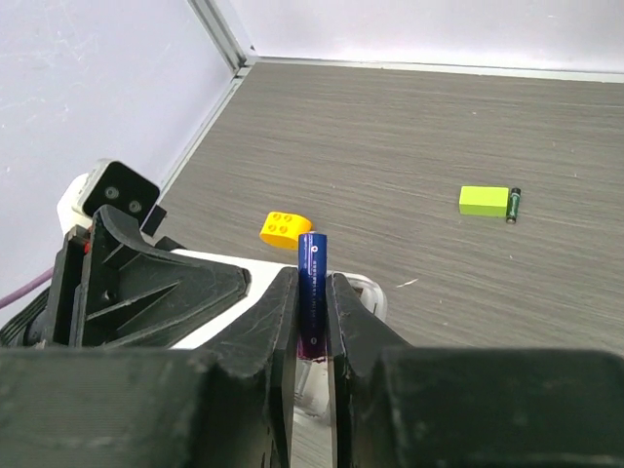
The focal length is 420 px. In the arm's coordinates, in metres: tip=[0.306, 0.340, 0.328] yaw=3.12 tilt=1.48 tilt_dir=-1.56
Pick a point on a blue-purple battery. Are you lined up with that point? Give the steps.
Blue-purple battery: pixel (311, 241)
Going straight down, the gripper lands at: (312, 282)
Offset right in the image ≈ 0.005 m
Offset up in the image ≈ 0.008 m
Image right, in the arm's axes = (cos(yaw), sin(yaw)) = (cos(3.12), sin(3.12)) = (-1.000, 0.022)
Image up, in the arm's axes = (-sin(yaw), cos(yaw)) = (-0.022, -1.000)
Move = offset right · image right + offset up · image up = 0.005 · (-1.000, 0.022) + 0.008 · (-0.022, -1.000) = (-0.005, -0.008) m
Target = tip + move = (0.306, 0.340) + (-0.005, -0.008) = (0.301, 0.332) m
Distance to move = √((-0.005)² + (-0.008)²) = 0.009 m
Lined up (within 0.02 m)? 0.009 < 0.02, so yes
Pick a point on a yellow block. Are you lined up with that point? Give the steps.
Yellow block: pixel (286, 226)
Going straight down, the gripper lands at: (312, 282)
Offset right in the image ≈ -0.137 m
Offset up in the image ≈ 0.229 m
Image right, in the arm's axes = (cos(yaw), sin(yaw)) = (cos(3.12), sin(3.12)) = (-1.000, 0.022)
Image up, in the arm's axes = (-sin(yaw), cos(yaw)) = (-0.022, -1.000)
Move = offset right · image right + offset up · image up = -0.137 · (-1.000, 0.022) + 0.229 · (-0.022, -1.000) = (0.132, -0.232) m
Target = tip + move = (0.306, 0.340) + (0.132, -0.232) = (0.438, 0.108) m
Distance to move = √(0.132² + (-0.232)²) = 0.267 m
Lined up (within 0.02 m)? 0.267 ≥ 0.02, so no
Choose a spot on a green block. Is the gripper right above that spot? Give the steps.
Green block: pixel (484, 200)
Going straight down, the gripper lands at: (312, 282)
Offset right in the image ≈ 0.092 m
Offset up in the image ≈ 0.224 m
Image right, in the arm's axes = (cos(yaw), sin(yaw)) = (cos(3.12), sin(3.12)) = (-1.000, 0.022)
Image up, in the arm's axes = (-sin(yaw), cos(yaw)) = (-0.022, -1.000)
Move = offset right · image right + offset up · image up = 0.092 · (-1.000, 0.022) + 0.224 · (-0.022, -1.000) = (-0.097, -0.222) m
Target = tip + move = (0.306, 0.340) + (-0.097, -0.222) = (0.209, 0.118) m
Distance to move = √((-0.097)² + (-0.222)²) = 0.242 m
Lined up (within 0.02 m)? 0.242 ≥ 0.02, so no
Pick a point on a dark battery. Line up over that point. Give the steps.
Dark battery: pixel (512, 210)
Going straight down, the gripper lands at: (312, 282)
Offset right in the image ≈ 0.120 m
Offset up in the image ≈ 0.215 m
Image right, in the arm's axes = (cos(yaw), sin(yaw)) = (cos(3.12), sin(3.12)) = (-1.000, 0.022)
Image up, in the arm's axes = (-sin(yaw), cos(yaw)) = (-0.022, -1.000)
Move = offset right · image right + offset up · image up = 0.120 · (-1.000, 0.022) + 0.215 · (-0.022, -1.000) = (-0.125, -0.212) m
Target = tip + move = (0.306, 0.340) + (-0.125, -0.212) = (0.181, 0.128) m
Distance to move = √((-0.125)² + (-0.212)²) = 0.246 m
Already lined up (within 0.02 m)? 0.246 ≥ 0.02, so no
